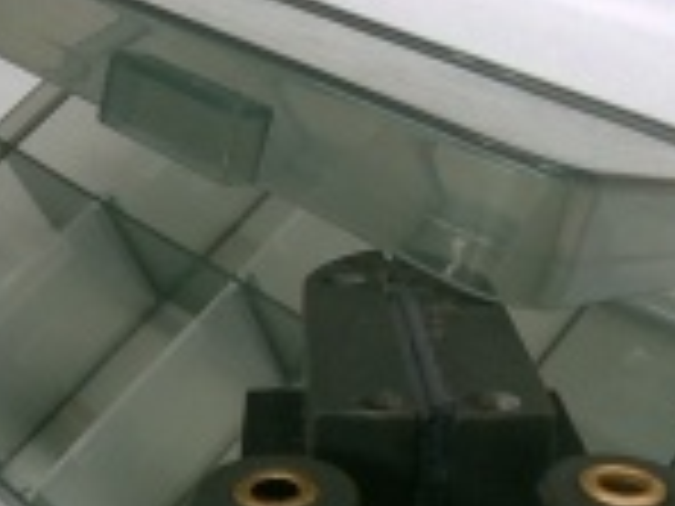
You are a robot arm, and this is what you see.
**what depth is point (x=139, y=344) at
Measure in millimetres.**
~262 millimetres

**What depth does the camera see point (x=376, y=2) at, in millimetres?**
~330 millimetres

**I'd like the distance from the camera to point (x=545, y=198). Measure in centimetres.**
~8.9 centimetres

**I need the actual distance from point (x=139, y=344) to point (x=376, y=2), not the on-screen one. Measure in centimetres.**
~14.1 centimetres

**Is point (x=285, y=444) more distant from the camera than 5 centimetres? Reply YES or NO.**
YES

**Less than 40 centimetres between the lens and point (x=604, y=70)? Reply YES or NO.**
YES

